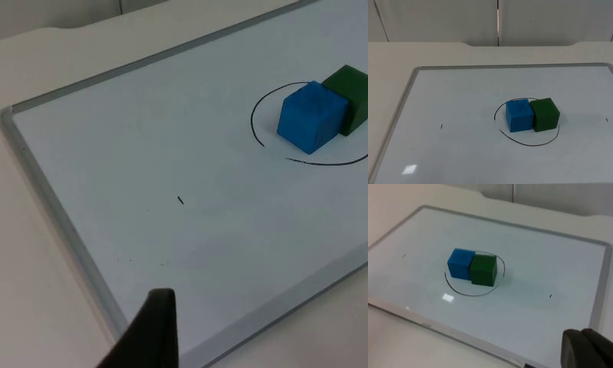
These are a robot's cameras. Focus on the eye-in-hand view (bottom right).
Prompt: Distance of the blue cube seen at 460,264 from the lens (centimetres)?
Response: 48.9

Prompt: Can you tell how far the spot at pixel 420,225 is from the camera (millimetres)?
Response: 694

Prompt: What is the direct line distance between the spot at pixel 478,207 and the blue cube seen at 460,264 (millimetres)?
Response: 337

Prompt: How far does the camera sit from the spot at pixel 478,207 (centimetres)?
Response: 75.7

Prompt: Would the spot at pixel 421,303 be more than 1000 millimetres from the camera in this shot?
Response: no

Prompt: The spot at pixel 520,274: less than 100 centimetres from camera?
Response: yes

